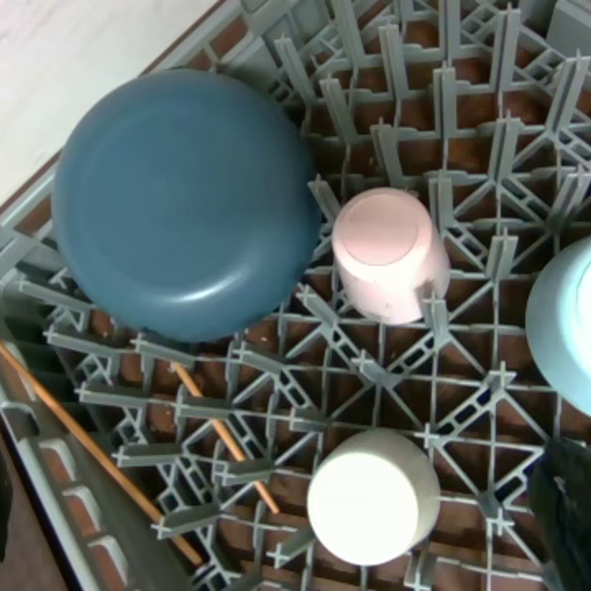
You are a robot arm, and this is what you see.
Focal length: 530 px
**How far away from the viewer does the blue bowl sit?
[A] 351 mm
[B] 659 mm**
[A]

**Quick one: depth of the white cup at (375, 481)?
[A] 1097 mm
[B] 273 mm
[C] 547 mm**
[B]

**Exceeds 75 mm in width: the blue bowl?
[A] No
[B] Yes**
[B]

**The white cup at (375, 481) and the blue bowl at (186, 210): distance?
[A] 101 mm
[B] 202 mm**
[B]

